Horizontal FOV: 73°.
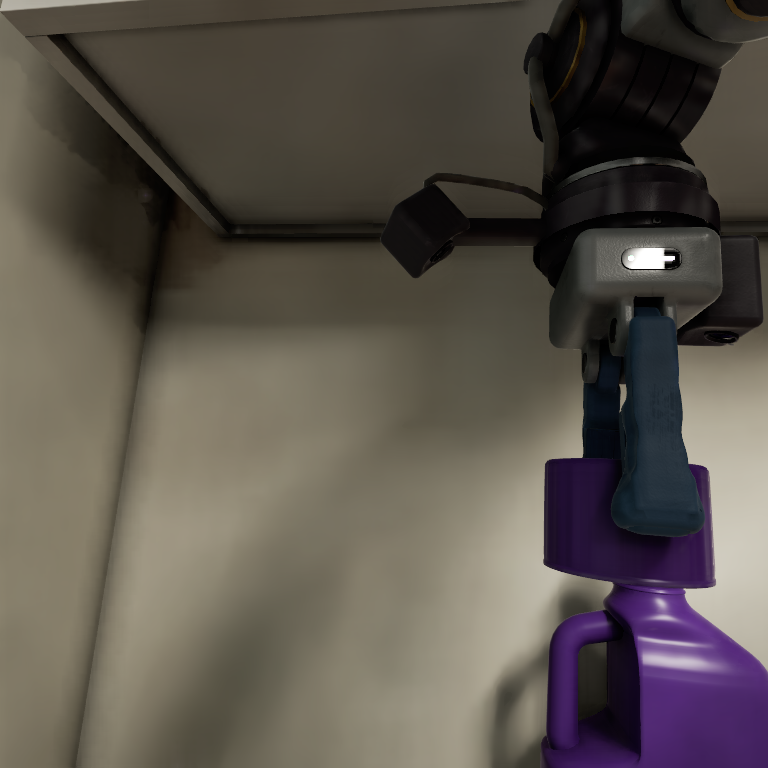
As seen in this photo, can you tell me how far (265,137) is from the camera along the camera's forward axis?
1.534 feet

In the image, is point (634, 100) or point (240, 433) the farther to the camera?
point (240, 433)

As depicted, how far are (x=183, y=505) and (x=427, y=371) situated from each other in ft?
1.039

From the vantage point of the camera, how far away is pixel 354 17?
13.37 inches

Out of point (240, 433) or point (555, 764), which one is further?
point (240, 433)

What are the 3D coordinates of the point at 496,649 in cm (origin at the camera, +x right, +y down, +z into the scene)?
(11.2, 26.4, 51.4)

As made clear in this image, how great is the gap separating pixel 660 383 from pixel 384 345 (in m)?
0.438

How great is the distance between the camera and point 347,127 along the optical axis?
44.6cm

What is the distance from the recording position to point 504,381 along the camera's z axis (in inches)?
22.22

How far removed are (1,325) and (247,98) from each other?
0.283 m

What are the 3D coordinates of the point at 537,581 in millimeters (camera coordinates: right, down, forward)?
(154, 199, 521)

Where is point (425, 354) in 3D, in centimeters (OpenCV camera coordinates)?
(4.7, -3.3, 58.3)

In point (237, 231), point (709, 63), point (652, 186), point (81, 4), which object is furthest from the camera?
point (237, 231)

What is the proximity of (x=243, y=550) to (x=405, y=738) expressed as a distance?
0.249 m

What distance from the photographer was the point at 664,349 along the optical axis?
6.54 inches

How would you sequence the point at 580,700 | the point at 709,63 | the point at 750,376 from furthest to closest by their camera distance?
the point at 750,376, the point at 580,700, the point at 709,63

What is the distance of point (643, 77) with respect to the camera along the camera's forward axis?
201 millimetres

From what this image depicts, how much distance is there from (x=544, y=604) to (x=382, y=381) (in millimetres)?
283

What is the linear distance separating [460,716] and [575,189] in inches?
19.90

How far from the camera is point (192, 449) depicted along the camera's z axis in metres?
0.602

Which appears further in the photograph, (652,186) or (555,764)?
(555,764)

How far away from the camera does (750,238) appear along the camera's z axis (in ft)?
0.630

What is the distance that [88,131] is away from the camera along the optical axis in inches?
20.93
